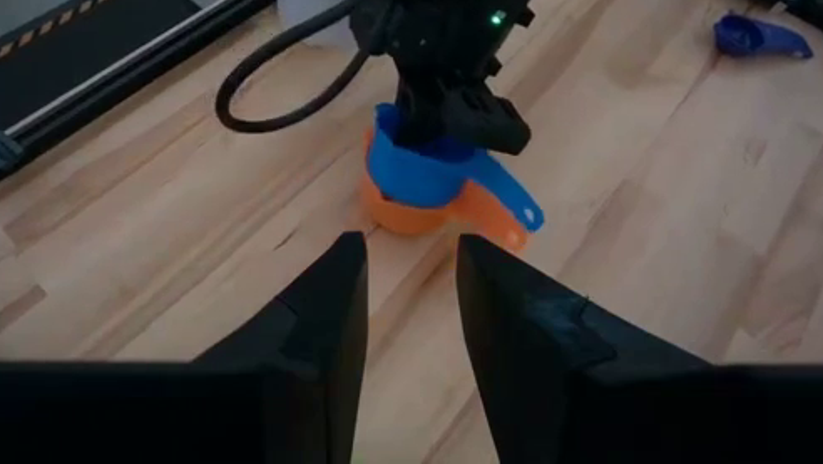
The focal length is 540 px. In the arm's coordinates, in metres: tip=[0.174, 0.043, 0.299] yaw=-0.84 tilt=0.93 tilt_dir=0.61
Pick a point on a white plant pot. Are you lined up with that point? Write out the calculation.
White plant pot: at (305, 0)
Where the gripper would land if it went straight down: (311, 440)
Gap right in the image: about -0.032 m
Gap up in the image: about 0.359 m
Image right, in the arm's axes = (cos(yaw), sin(yaw)) = (cos(-0.84), sin(-0.84)) = (0.667, -0.745)
Image up, in the arm's axes = (-sin(yaw), cos(yaw)) = (0.745, 0.667)
Move = gap right * image right + gap up * image up = -0.032 * (0.667, -0.745) + 0.359 * (0.745, 0.667) = (0.246, 0.263) m
New position = tip + move = (0.174, 0.043) + (0.246, 0.263) = (0.420, 0.306) m
Distance to move = sqrt(0.246^2 + 0.263^2) = 0.360 m
Lined up (within 0.02 m)? 0.360 >= 0.02, so no
